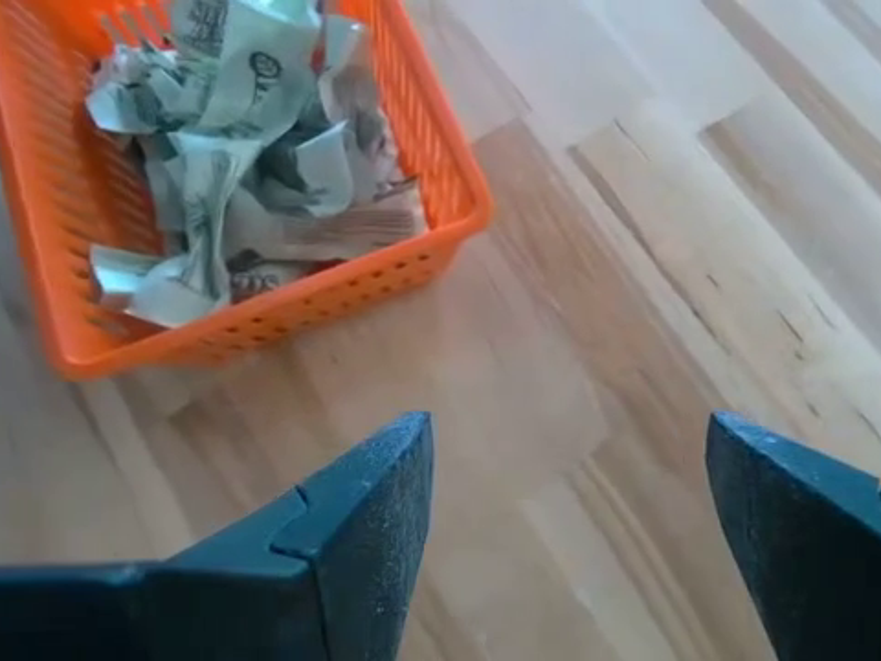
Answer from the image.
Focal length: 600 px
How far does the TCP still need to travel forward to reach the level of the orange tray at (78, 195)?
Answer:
Still 3.1 inches.
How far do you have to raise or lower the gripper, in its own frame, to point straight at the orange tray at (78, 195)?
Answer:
Shift 1.3 inches up.
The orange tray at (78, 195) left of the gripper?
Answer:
Yes.
